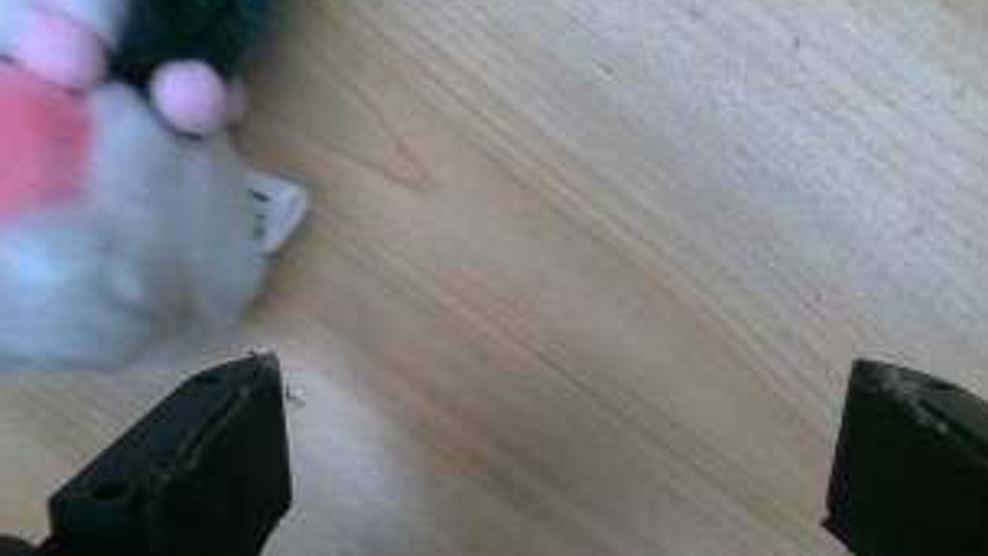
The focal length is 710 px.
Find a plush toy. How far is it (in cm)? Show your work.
Position in the image: (21, 190)
Endpoints: (59, 88), (72, 364)
Size in pixels = sqrt((72 - 59)^2 + (364 - 88)^2) = 276 px
Real size: about 3.6 cm
Depth = focal length * real size / size in pixels = 710 * 3.6 / 276 = 9.3 cm
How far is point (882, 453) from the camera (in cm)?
8.6
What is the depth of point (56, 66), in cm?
9.1
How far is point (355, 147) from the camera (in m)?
0.14
